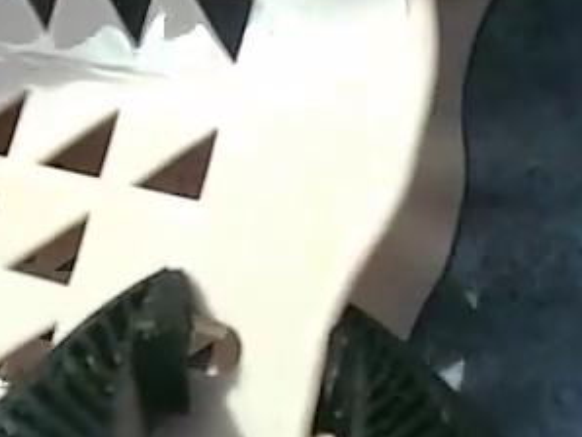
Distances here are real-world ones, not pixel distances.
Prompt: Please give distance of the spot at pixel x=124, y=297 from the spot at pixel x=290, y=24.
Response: 48 millimeters

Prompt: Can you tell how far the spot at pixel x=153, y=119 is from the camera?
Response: 138 millimeters

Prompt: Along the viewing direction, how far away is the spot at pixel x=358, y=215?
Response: 126 millimeters

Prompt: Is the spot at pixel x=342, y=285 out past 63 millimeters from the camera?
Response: yep

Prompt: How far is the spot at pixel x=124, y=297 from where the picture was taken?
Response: 121 millimeters

